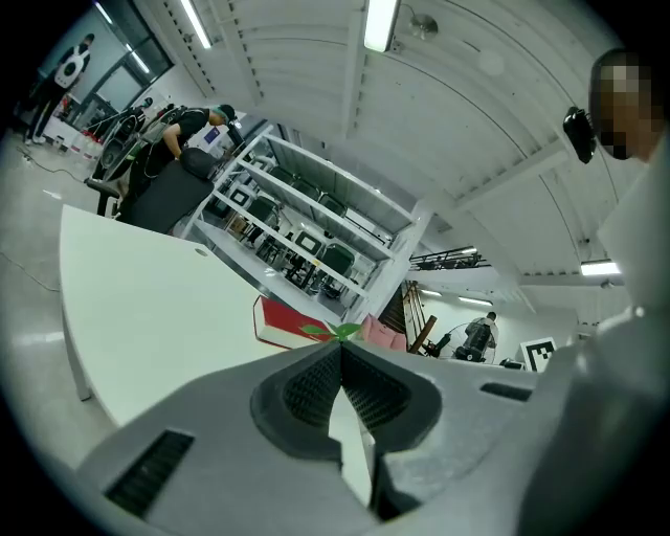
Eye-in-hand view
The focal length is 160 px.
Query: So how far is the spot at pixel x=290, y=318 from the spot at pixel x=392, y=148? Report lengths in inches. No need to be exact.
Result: 95 in
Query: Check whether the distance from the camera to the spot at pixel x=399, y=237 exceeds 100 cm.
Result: yes
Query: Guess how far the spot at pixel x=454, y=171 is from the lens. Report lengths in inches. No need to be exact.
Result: 60 in
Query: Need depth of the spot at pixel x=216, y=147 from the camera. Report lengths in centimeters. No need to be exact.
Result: 315 cm
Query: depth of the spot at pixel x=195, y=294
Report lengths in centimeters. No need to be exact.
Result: 31 cm
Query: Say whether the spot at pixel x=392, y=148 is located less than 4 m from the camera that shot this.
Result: yes
